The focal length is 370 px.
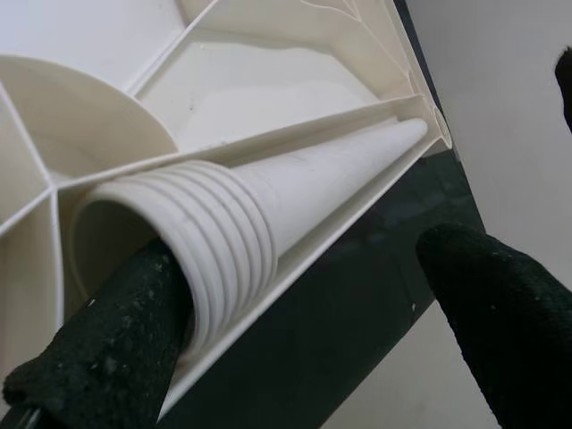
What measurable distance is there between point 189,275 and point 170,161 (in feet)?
0.131

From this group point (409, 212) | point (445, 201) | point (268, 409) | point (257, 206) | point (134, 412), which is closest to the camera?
point (134, 412)

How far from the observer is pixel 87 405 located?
0.053 metres

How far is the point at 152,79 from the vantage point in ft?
0.519

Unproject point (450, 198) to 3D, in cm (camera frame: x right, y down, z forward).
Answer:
(22.6, -2.0, 50.5)

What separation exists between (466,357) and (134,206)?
7.8 centimetres

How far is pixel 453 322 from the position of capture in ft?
0.279

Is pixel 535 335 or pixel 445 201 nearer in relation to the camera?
pixel 535 335

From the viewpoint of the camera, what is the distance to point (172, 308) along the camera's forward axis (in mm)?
71

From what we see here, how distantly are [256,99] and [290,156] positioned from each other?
0.077 meters

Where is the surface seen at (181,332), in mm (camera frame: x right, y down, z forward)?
(-23, 25, 77)

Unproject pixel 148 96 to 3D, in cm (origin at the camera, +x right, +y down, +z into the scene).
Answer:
(-6.0, -5.0, 15.5)

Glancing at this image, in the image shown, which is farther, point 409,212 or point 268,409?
point 409,212

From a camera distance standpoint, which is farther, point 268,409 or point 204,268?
point 268,409

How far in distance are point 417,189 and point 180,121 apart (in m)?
0.306

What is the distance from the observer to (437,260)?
0.301 ft

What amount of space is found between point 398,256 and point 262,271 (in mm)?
241

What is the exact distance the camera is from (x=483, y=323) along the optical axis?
2.96 inches

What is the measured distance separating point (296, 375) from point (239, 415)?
40mm

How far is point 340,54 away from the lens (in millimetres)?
310

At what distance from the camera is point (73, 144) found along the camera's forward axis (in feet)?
0.379

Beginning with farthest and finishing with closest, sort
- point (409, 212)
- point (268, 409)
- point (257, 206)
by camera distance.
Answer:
point (409, 212) → point (268, 409) → point (257, 206)

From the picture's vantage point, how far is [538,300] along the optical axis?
0.063m
